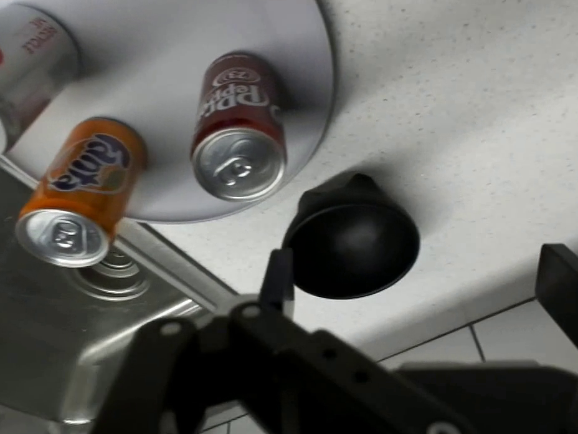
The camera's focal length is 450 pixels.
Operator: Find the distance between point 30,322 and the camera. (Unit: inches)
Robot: 29.5 inches.
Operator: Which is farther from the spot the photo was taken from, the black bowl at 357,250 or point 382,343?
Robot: Point 382,343.
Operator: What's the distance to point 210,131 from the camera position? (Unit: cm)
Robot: 26.0 centimeters.
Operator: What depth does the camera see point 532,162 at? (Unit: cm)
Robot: 40.7 centimeters.
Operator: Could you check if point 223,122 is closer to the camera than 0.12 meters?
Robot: No.
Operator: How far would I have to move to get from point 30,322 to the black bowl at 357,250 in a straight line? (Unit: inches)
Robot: 22.5 inches.
